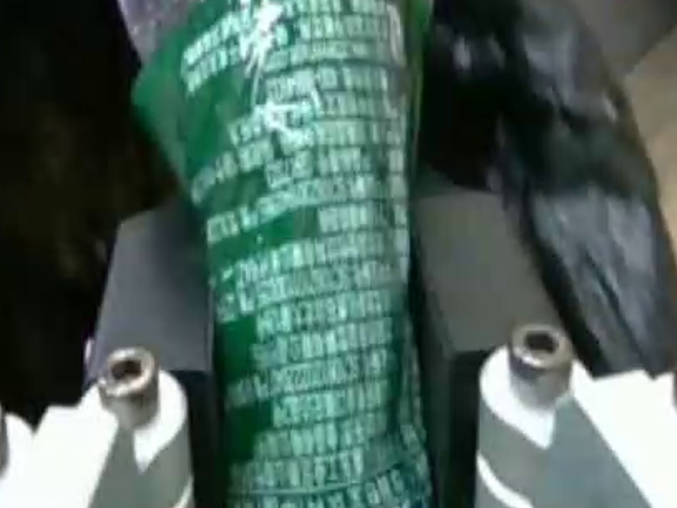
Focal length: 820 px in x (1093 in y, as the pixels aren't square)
Please tell me the depth of the point at [394, 50] as seen from the camera. Measure in mm. Number only.
=> 101
Does the point at [171, 78] lie beyond 140 mm of the camera? Return a boolean.
=> False
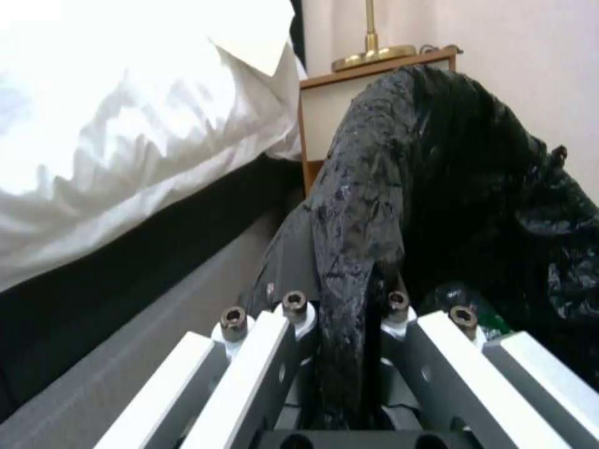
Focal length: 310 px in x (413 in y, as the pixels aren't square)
Please tell me the depth of the black bag liner at [374, 206] as seen from the camera. Measure in mm. Number only.
=> 111
Does the point at [422, 372] lie beyond 40 mm of the camera? Return a boolean.
=> True
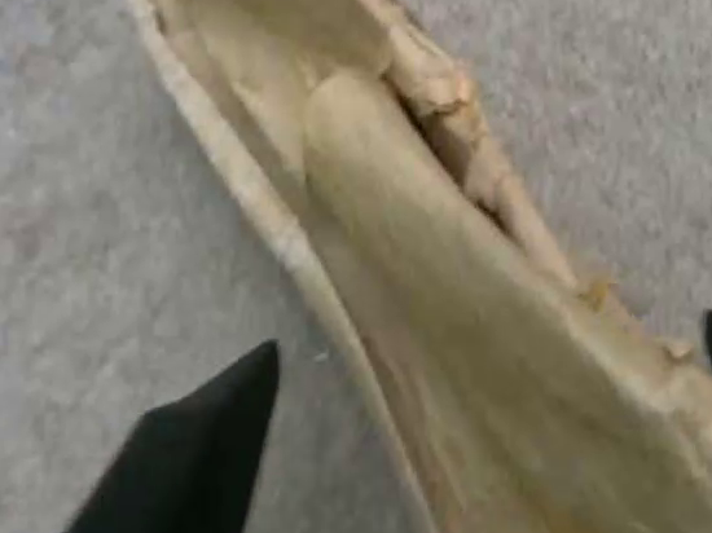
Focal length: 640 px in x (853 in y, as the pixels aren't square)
Please tell me the depth of the point at [48, 265] as seen from the camera. Measure in mm. Number only.
=> 170
Does the paper at [471, 371] lie beyond 50 mm of the camera? Return a boolean.
=> True
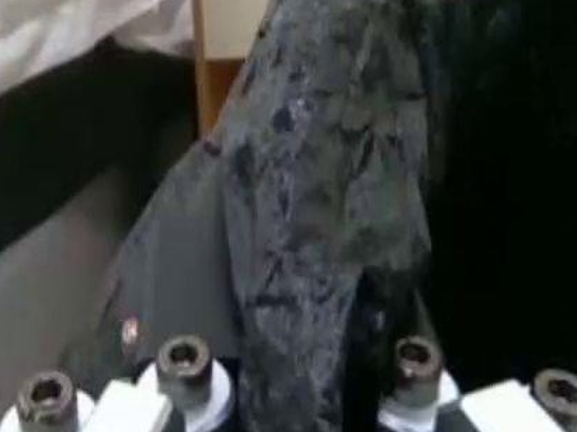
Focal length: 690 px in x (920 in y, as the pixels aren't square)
Please tell me the depth of the black bag at [420, 101] as seen from the camera. Measure in mm. Number only.
=> 138
Does the point at [221, 413] lie beyond 200 mm of the camera? Return a boolean.
=> False
